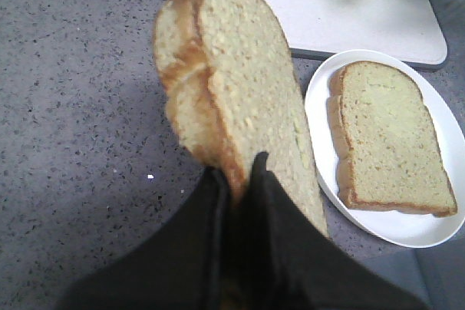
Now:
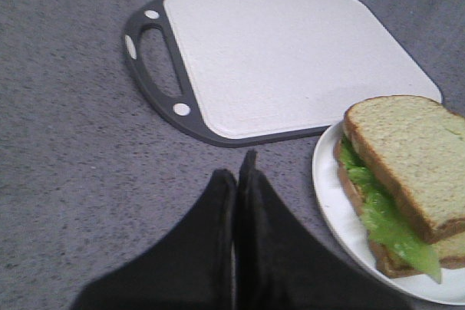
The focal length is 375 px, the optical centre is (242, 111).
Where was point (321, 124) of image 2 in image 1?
[326, 49]
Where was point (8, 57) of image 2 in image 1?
out of view
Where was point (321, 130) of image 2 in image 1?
[324, 55]
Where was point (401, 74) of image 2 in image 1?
[418, 20]
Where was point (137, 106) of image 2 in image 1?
out of view
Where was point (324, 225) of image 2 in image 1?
hidden
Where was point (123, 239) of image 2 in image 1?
[100, 111]
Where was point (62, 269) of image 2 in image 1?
[30, 125]
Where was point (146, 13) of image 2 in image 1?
out of view
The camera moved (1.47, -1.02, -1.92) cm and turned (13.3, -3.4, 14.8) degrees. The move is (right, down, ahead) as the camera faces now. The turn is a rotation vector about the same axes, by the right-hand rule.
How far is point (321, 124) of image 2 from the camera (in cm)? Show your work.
Match in image 1: (326, 49)
Lens distortion: small
With the camera's turn undone = (326, 49) rotated by (-13.3, 3.4, -14.8) degrees = (340, 113)
Parallax in x = 340 - 321 = 19 px
Pixels from centre = 340 - 242 = 98 px
Depth = (focal length · move right - pixels from centre · move ahead) / parallax = (375 · 1.47 - 98 · (-1.92)) / 19 = (551.25 - (-188.16)) / 19 = 739.41 / 19 = 38.9 cm
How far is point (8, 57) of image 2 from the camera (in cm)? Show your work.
Match in image 1: out of view, so can't triangulate
Depth ≈ 37.5 cm
